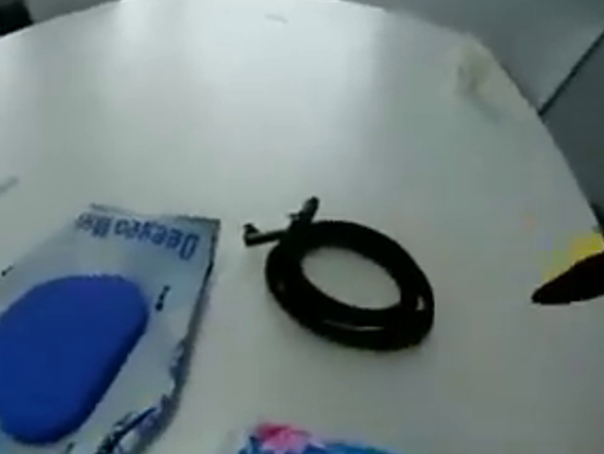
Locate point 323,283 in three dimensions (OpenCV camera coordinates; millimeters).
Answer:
(13, 34, 273)

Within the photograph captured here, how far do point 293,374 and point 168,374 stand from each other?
0.063m

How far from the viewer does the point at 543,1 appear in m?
1.675

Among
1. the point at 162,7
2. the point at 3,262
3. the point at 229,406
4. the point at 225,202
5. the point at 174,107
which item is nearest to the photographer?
the point at 229,406

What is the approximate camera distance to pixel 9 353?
18.5cm

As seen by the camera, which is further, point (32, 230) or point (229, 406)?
point (32, 230)

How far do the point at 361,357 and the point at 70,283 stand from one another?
0.169 meters

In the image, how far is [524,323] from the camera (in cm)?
26.5

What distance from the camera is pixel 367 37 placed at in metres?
0.823

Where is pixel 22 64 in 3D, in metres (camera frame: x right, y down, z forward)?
(-0.468, -0.302, 0.632)

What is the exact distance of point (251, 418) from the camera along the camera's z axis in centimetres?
19.7

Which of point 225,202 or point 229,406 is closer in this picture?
point 229,406

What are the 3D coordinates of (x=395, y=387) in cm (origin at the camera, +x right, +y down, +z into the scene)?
(5.0, 8.1, 21.9)

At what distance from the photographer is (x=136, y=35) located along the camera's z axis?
744 millimetres

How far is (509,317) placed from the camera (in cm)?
26.8

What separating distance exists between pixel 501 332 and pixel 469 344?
28mm

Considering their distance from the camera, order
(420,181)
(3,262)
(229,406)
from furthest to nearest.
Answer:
(420,181) → (3,262) → (229,406)

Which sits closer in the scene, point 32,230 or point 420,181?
point 32,230

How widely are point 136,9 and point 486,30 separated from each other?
62.97 inches

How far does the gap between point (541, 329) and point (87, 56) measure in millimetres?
719

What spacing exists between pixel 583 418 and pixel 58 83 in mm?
677

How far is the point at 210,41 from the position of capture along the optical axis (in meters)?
0.702

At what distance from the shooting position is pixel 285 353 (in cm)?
23.0
